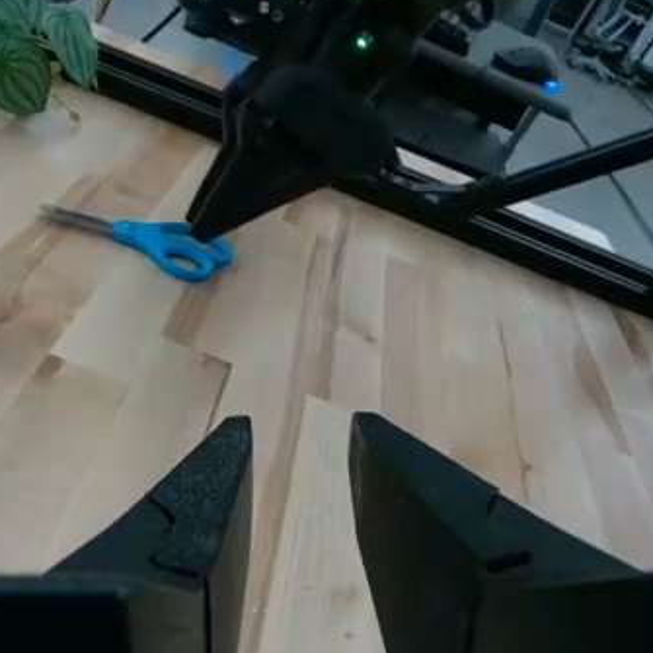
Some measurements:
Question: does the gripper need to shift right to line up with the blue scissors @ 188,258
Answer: no

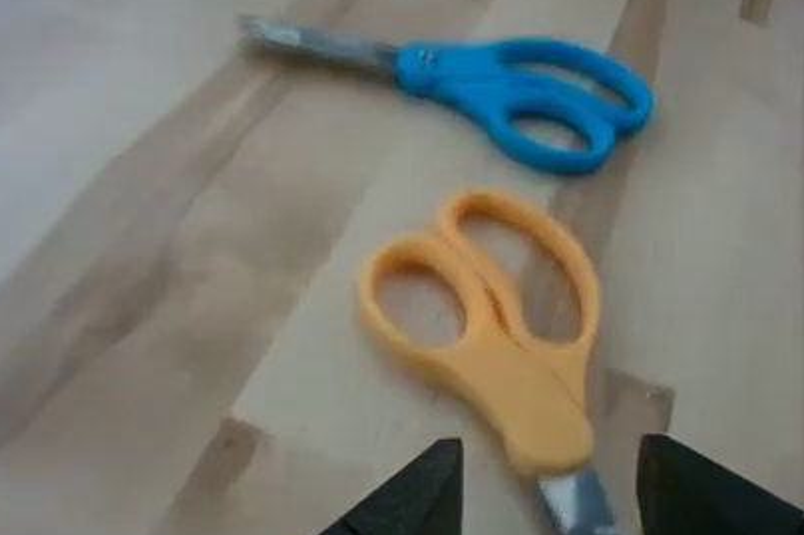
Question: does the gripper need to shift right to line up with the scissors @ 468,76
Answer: no

